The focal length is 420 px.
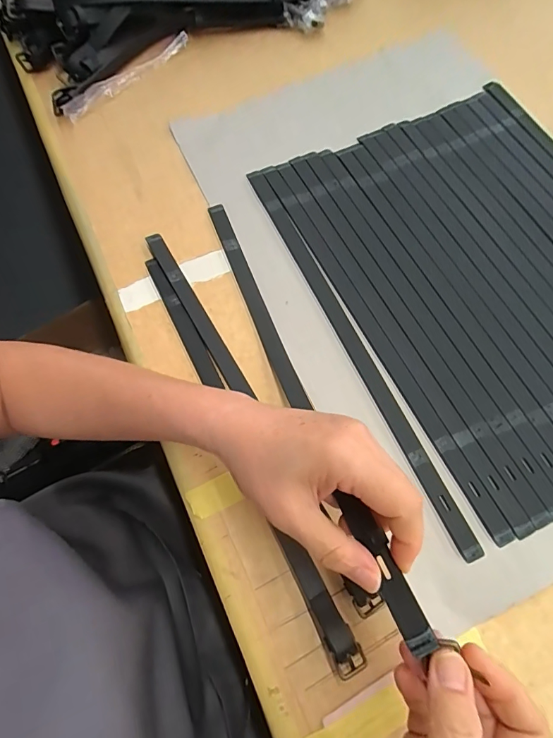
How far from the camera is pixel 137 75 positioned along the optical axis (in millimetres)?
484

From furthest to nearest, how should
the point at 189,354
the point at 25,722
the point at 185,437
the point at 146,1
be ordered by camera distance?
the point at 146,1, the point at 189,354, the point at 185,437, the point at 25,722

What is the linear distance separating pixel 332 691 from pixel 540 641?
150 millimetres

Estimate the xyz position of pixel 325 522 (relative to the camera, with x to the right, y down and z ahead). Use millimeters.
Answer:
(27, 83, 226)

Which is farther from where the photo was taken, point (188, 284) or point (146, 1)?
point (146, 1)

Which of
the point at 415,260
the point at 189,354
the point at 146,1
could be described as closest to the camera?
the point at 189,354

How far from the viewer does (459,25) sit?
0.558 m

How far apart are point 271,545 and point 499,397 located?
0.735 feet

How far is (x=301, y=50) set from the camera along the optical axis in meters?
0.532

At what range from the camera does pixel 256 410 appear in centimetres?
26.2

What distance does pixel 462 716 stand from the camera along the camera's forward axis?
194 millimetres

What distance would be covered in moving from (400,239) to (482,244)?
0.080 meters

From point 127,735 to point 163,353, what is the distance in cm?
25.1

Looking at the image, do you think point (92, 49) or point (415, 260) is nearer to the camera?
point (415, 260)

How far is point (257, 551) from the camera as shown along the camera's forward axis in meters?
0.307

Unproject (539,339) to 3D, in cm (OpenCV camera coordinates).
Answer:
(23.7, -2.6, 37.4)

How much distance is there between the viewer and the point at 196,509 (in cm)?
31.8

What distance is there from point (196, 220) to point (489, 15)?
0.518m

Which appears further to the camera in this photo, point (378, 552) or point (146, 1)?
point (146, 1)

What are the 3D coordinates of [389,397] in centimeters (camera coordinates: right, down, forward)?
(9.7, 2.5, 35.7)

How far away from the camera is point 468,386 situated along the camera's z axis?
1.176ft

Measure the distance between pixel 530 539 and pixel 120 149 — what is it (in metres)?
0.540

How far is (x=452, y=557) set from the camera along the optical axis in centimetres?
30.8
